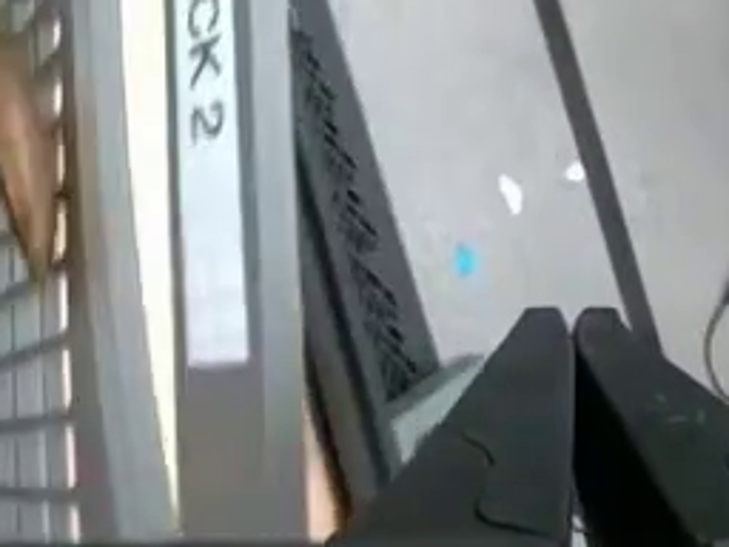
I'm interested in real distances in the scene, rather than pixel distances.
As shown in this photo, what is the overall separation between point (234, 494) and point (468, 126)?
4.522ft

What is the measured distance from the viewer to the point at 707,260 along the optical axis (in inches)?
70.52

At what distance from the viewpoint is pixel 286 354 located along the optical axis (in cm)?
17.3

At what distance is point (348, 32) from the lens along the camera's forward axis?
1402 millimetres

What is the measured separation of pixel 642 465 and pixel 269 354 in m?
0.108

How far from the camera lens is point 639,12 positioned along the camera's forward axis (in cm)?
180.8

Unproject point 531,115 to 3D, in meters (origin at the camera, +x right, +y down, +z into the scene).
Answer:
(0.297, -0.281, 1.588)

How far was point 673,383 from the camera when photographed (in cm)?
8.0

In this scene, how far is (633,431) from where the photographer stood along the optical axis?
0.073 metres

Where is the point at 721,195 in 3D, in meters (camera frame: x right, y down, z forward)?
(0.756, -0.164, 1.861)

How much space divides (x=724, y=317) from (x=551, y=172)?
0.514m

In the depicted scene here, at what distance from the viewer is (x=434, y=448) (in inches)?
2.77

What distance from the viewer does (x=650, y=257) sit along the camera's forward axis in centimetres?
170.0

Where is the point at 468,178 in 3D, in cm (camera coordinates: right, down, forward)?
(17.2, -15.7, 148.3)

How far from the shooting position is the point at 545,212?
1.569 meters
